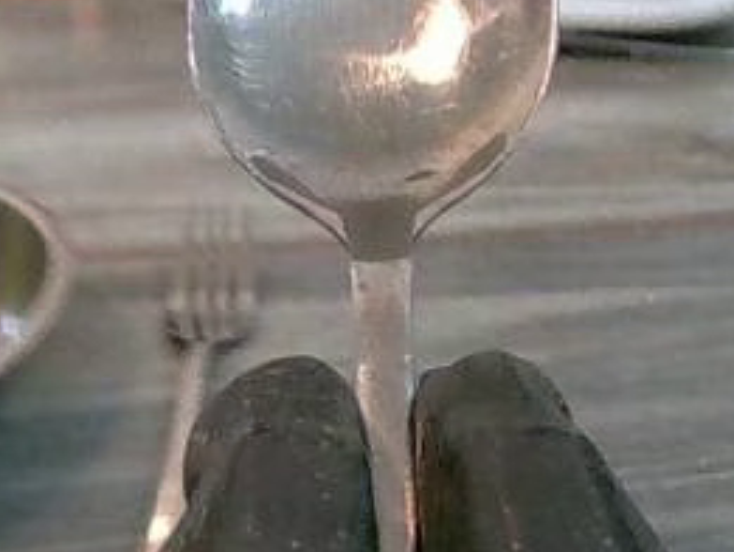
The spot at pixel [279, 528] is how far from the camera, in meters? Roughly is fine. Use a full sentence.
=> Looking through the camera, the spot at pixel [279, 528] is about 0.07 metres away.
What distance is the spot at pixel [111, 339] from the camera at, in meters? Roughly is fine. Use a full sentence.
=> From the lens, the spot at pixel [111, 339] is about 0.30 metres away.
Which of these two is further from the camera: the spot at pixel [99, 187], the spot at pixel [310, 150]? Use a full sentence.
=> Checking the spot at pixel [99, 187] against the spot at pixel [310, 150], the farther from the camera turns out to be the spot at pixel [99, 187].
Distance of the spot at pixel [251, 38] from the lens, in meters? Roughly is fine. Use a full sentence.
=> The spot at pixel [251, 38] has a depth from the camera of 0.13 metres.
